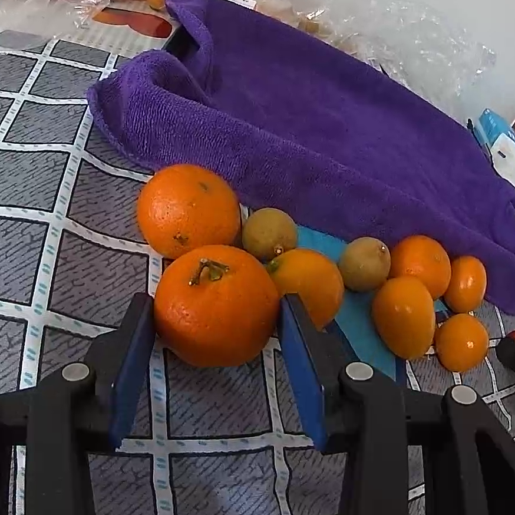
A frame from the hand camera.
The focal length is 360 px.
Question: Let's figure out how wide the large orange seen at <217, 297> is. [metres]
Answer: 0.037 m

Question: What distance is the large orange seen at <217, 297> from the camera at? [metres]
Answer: 0.100 m

